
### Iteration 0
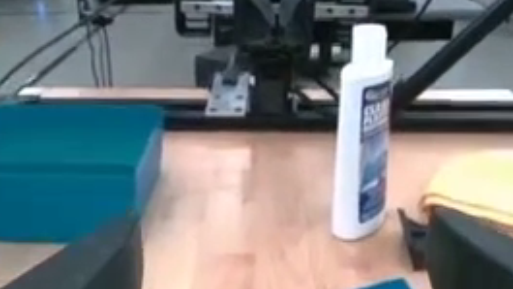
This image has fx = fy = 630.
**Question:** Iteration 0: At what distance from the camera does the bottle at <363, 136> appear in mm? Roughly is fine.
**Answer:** 516 millimetres.

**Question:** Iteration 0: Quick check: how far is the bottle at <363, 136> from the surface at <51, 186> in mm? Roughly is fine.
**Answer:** 260 millimetres.


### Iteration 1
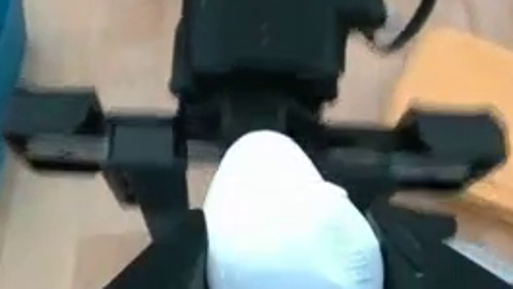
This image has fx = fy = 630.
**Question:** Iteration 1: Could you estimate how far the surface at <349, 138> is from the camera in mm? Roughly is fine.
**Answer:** 235 millimetres.

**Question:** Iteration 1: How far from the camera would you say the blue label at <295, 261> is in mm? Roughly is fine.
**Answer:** 91 millimetres.


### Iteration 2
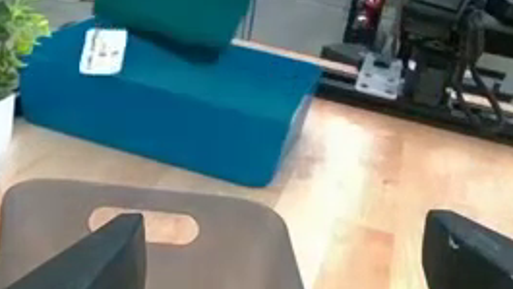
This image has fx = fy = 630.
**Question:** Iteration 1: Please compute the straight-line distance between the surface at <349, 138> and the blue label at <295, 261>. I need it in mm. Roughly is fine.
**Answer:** 148 millimetres.

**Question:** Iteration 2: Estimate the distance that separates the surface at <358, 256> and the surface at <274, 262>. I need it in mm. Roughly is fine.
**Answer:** 153 millimetres.

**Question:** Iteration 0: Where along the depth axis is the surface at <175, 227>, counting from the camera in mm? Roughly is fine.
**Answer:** 568 millimetres.

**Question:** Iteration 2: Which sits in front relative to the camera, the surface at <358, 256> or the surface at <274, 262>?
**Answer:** The surface at <274, 262>.

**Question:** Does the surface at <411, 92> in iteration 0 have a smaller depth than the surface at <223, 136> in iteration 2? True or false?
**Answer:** False.

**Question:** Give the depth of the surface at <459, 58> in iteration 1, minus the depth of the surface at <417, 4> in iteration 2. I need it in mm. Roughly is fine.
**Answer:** -252 millimetres.

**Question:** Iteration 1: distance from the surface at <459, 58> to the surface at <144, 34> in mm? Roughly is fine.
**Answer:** 237 millimetres.

